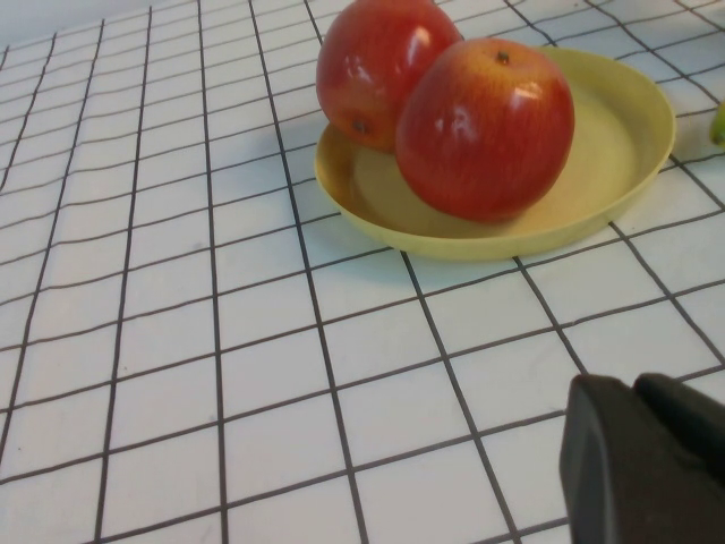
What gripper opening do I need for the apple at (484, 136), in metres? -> The apple at (484, 136): about 0.074 m.
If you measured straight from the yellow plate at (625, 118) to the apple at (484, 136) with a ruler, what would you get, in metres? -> roughly 0.122 m
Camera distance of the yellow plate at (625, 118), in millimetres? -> 367 mm.
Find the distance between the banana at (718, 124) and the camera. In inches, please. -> I'd say 13.2 in.
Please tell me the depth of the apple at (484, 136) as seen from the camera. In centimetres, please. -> That's 28.8 cm.
